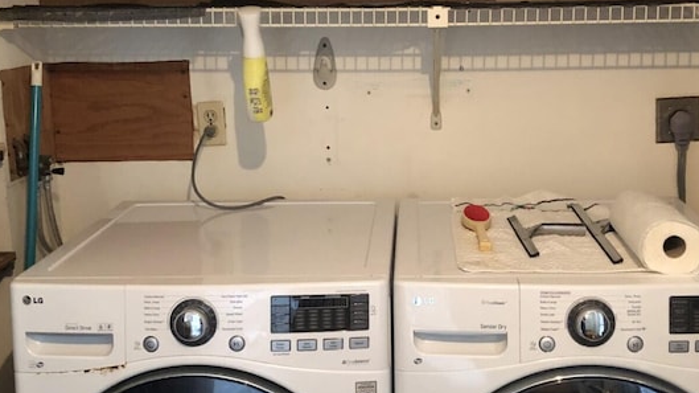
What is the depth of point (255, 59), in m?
1.85
